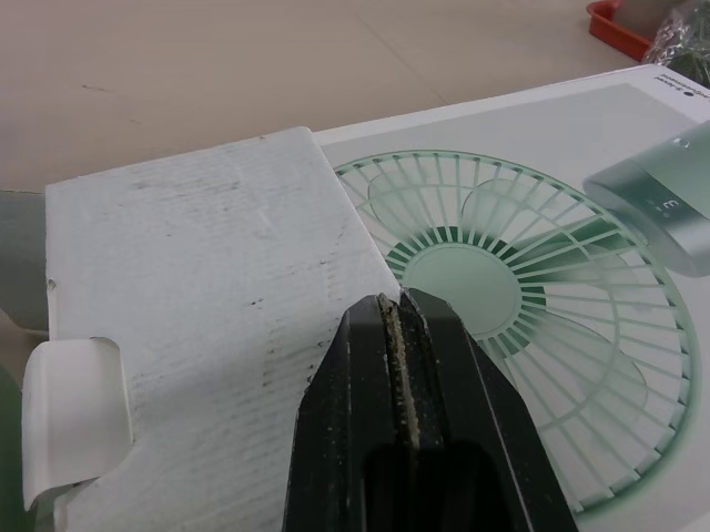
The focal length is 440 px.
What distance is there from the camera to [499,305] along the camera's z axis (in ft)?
0.37

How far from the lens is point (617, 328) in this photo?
0.344ft

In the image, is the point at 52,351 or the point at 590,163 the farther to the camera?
the point at 590,163

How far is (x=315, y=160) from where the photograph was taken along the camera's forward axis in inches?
5.12

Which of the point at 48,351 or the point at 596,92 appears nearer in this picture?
the point at 48,351

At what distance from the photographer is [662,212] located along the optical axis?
0.422ft

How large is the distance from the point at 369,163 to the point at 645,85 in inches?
5.34

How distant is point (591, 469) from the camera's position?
0.09 metres

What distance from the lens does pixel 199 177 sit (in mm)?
125

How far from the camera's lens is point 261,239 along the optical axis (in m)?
0.11

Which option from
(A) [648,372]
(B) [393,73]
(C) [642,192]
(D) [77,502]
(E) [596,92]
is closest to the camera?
(D) [77,502]

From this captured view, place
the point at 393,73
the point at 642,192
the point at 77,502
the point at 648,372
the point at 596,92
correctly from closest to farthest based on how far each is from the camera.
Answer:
the point at 77,502 → the point at 648,372 → the point at 642,192 → the point at 596,92 → the point at 393,73

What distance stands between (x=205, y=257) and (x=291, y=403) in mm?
44

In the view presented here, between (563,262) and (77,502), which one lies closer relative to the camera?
(77,502)

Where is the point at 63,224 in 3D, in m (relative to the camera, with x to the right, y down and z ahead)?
(-0.076, -0.011, 0.112)

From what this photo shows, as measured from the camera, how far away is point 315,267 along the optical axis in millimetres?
109

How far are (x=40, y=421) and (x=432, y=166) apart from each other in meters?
0.12

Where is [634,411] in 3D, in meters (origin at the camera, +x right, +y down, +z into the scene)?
(0.059, 0.031, 0.091)

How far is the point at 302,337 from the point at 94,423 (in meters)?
0.04

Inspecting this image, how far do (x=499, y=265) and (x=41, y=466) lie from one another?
10.8 cm

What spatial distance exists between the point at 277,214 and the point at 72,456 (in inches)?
2.79

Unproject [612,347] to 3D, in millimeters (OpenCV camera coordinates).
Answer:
(60, 19, 101)

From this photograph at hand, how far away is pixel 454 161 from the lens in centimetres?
14.1
